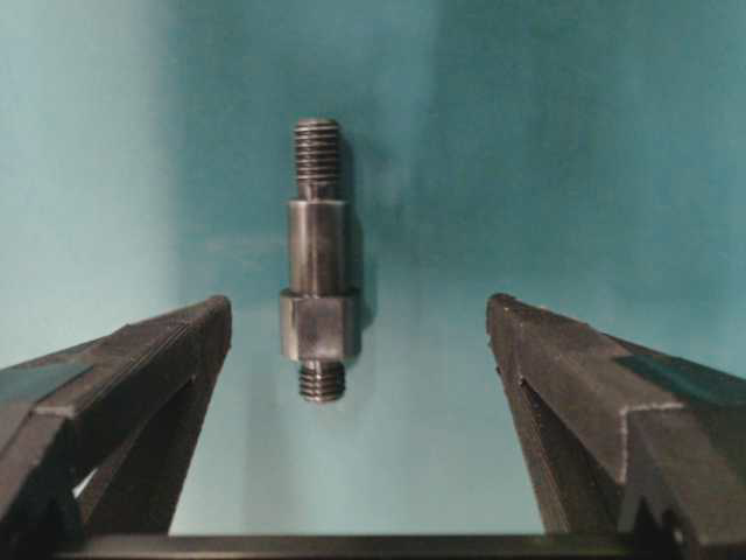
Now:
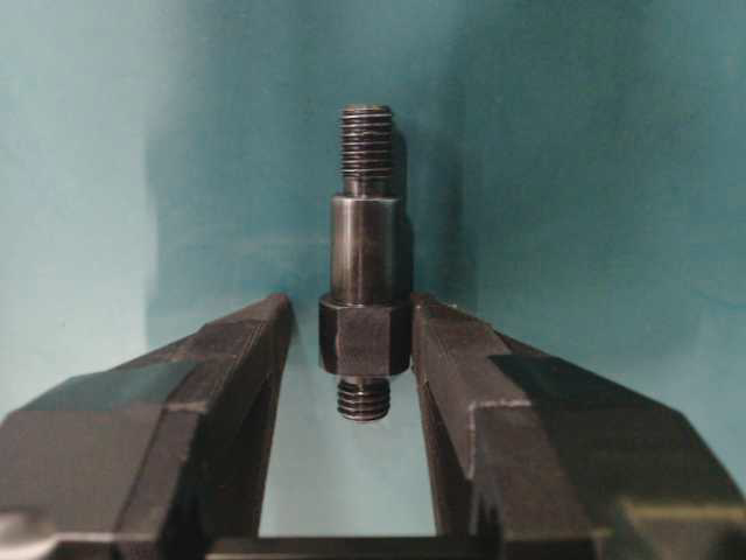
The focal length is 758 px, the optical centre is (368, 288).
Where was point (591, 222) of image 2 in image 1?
[525, 187]
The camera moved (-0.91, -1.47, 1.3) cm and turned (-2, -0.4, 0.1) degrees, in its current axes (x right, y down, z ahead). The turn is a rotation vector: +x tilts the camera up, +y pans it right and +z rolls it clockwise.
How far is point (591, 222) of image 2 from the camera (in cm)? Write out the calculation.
Same point in image 1: (525, 187)
Lens distortion: small
Without the rotation = (525, 187) rotated by (2, 0.4, -0.1) degrees = (531, 159)
Disparity in y = 159 − 222 = -63 px
Pixels from centre = 159 − 288 = -129 px
Depth = (focal length × move down − pixels from centre × move ahead) / disparity = (758 × (-1.47) − (-129) × 1.3) / (-63) = (-1114.26 − (-167.7)) / (-63) = -946.56 / (-63) = 15.0 cm
